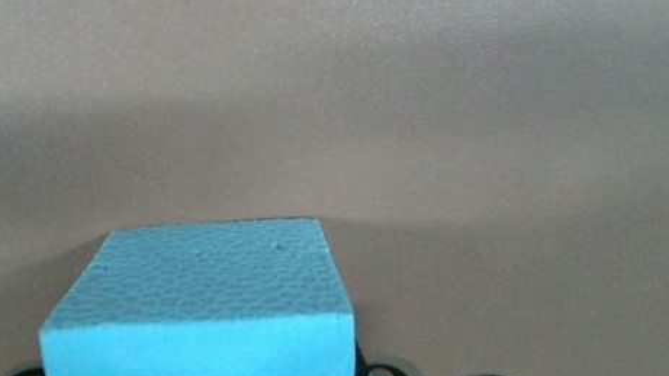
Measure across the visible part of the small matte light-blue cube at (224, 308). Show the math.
True span ~ 5.7 cm
Opposite edges: (52, 311), (351, 307)
Span in the image = sqrt((351 - 52)**2 + (311 - 307)**2) = 299 px
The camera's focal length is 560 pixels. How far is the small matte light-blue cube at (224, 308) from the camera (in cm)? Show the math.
Distance = focal length * true span / span in the image = 560 * 5.7 / 299 = 10.7 cm
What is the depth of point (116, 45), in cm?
15.3
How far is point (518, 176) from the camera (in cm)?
16.3
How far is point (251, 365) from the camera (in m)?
0.102
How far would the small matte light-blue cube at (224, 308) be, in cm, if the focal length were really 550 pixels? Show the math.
Distance = focal length * true span / span in the image = 550 * 5.7 / 299 = 10.5 cm
